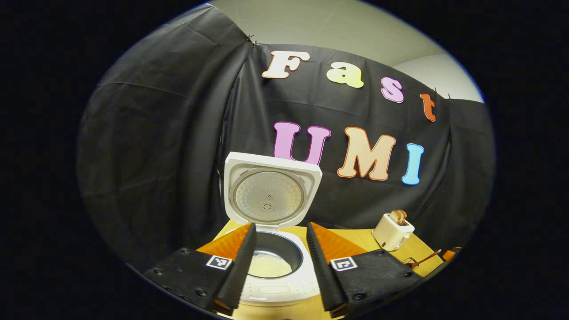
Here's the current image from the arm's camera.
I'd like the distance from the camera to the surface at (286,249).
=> 13.7 inches.
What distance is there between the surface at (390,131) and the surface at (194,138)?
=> 41.0 inches.
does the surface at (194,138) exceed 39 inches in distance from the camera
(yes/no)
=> No.
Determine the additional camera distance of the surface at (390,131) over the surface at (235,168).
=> 12.8 inches.
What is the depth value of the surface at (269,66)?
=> 28.3 inches.
